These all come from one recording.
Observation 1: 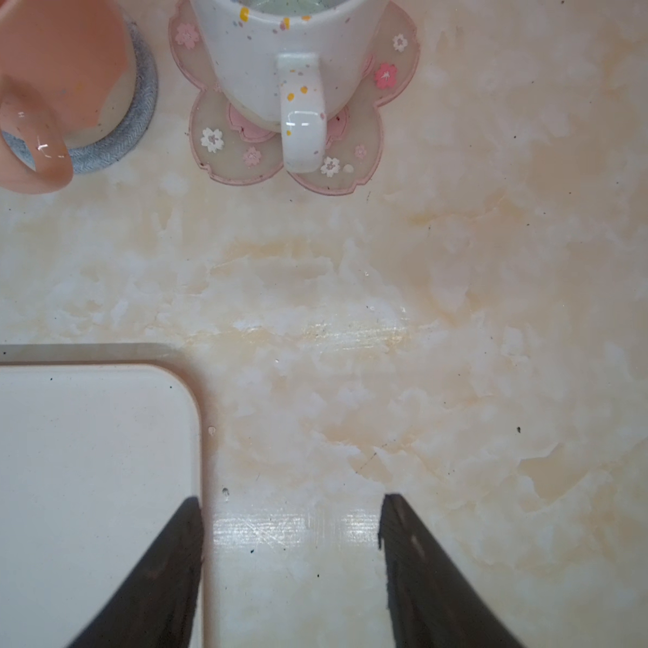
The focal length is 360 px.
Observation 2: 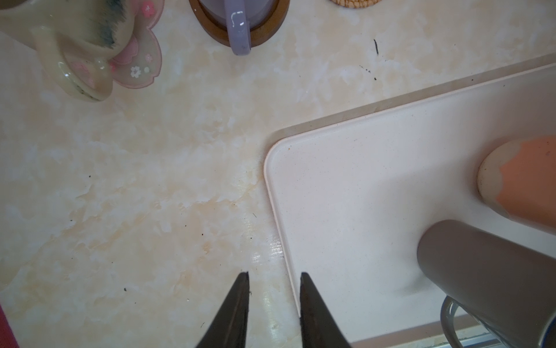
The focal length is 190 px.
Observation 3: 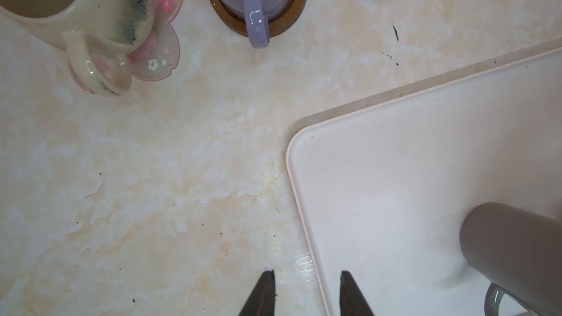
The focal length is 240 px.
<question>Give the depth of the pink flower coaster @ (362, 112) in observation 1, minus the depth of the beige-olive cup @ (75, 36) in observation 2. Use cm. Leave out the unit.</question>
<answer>7.3</answer>
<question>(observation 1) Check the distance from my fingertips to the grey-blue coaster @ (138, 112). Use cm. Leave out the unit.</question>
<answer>22.6</answer>
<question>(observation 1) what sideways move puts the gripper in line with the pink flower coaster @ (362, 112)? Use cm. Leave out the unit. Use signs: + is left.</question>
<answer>-4.7</answer>
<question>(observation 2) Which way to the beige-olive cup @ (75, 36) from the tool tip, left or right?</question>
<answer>left</answer>
